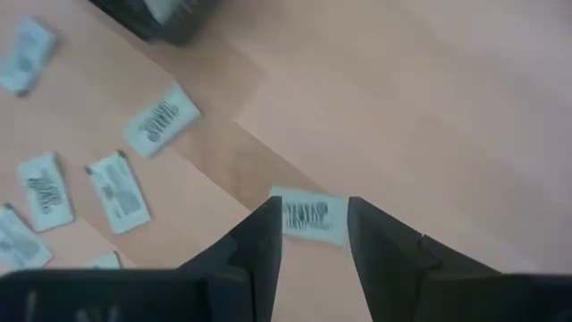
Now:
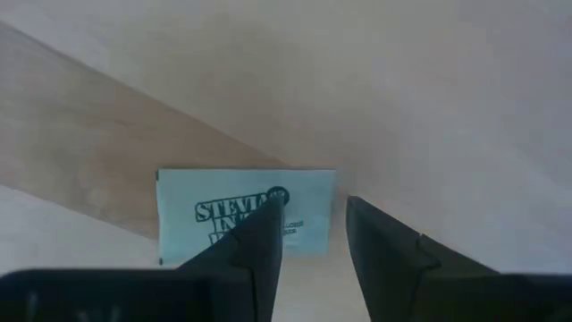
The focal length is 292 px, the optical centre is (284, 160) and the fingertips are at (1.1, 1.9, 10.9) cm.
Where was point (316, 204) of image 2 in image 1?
[340, 215]
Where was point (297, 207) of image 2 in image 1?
[330, 215]
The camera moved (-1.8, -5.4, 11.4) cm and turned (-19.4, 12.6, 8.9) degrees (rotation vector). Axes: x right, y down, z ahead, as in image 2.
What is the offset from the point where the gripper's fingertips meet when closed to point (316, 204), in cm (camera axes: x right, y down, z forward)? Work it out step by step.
Match in image 1: (340, 215)
Lens distortion: small
Without the rotation = (340, 215) rotated by (19.4, -12.6, -8.9) degrees = (275, 111)
Shift in y = 111 - 204 = -93 px
Pixels from centre = 111 - 160 = -49 px
Depth = (focal length × move down - pixels from centre × move ahead) / shift = (292 × (-5.4) - (-49) × 11.4) / (-93) = (-1576.8 - (-558.6)) / (-93) = -1018.2 / (-93) = 10.9 cm
Right of the camera = (x - centre x) × depth / focal length = (316 - 284) × 10.9 / 292 = 1.2 cm
Down from the camera = (y - centre y) × depth / focal length = (204 - 160) × 10.9 / 292 = 1.6 cm
From the fingertips = (right, down, depth) - fingertips = (1.2, 1.6, 10.9) - (1.1, 1.9, 10.9) = (0.1, -0.3, 0.0) cm
Between the fingers? yes
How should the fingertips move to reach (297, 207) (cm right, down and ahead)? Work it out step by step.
Match in image 1: (330, 215)
Lens distortion: small
Without the rotation = (330, 215) rotated by (19.4, -12.6, -8.9) degrees = (265, 112)
Shift in y = 112 - 207 = -95 px
Pixels from centre = 112 - 160 = -48 px
Depth = (focal length × move down - pixels from centre × move ahead) / shift = (292 × (-5.4) - (-48) × 11.4) / (-95) = (-1576.8 - (-547.2)) / (-95) = -1029.6 / (-95) = 10.8 cm
Right of the camera = (x - centre x) × depth / focal length = (297 - 284) × 10.8 / 292 = 0.5 cm
Down from the camera = (y - centre y) × depth / focal length = (207 - 160) × 10.8 / 292 = 1.7 cm
From the fingertips = (right, down, depth) - fingertips = (0.5, 1.7, 10.8) - (1.1, 1.9, 10.9) = (-0.6, -0.2, -0.1) cm
Between the fingers? yes
